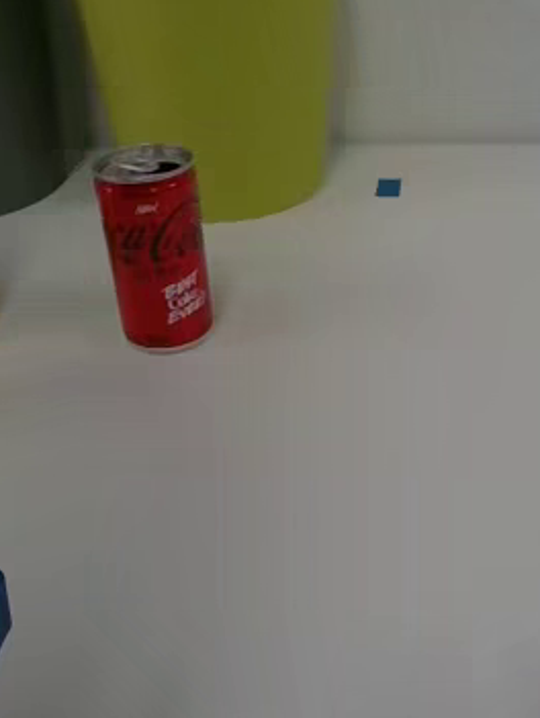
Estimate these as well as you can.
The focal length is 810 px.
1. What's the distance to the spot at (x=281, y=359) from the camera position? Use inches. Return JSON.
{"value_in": 17.3}
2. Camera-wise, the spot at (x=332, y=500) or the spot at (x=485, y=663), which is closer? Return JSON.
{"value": "spot at (x=485, y=663)"}
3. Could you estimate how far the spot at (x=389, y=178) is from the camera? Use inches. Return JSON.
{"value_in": 25.1}
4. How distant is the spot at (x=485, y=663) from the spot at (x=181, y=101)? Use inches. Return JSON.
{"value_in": 16.2}
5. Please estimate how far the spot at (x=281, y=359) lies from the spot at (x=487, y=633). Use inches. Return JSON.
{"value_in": 7.7}
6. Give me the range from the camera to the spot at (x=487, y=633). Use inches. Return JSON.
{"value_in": 11.2}
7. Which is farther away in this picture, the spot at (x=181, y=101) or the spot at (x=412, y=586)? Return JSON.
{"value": "spot at (x=181, y=101)"}
